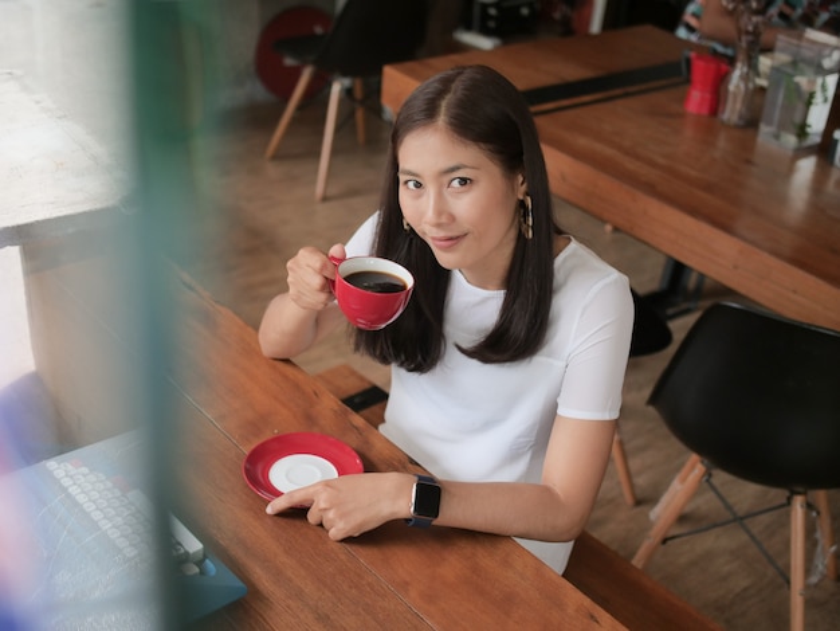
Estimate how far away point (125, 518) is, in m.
0.730
